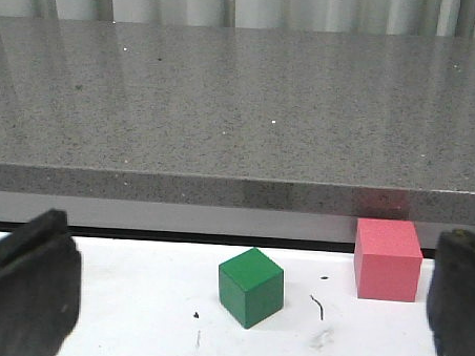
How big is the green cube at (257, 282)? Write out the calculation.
True span ≈ 7.4 cm
Edge pixels: (221, 304), (281, 268)
Span in the image = sqrt((281 - 221)^2 + (304 - 268)^2) = 70 px
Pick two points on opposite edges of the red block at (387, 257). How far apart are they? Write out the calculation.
True span ≈ 8.3 cm
Edge pixels: (384, 299), (391, 220)
Span in the image = sqrt((391 - 384)^2 + (299 - 220)^2) = 79 px
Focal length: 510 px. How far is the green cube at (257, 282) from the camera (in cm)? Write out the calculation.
Distance = focal length * true span / span in the image = 510 * 7.4 / 70 = 53.9 cm
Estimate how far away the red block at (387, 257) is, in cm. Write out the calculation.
Distance = focal length * true span / span in the image = 510 * 8.3 / 79 = 53.6 cm
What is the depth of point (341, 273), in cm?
58.2
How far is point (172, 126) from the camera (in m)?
0.69
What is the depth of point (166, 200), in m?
0.60
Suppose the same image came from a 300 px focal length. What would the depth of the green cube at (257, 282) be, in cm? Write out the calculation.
Distance = focal length * true span / span in the image = 300 * 7.4 / 70 = 31.7 cm
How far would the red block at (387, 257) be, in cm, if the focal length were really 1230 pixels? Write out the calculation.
Distance = focal length * true span / span in the image = 1230 * 8.3 / 79 = 129.2 cm
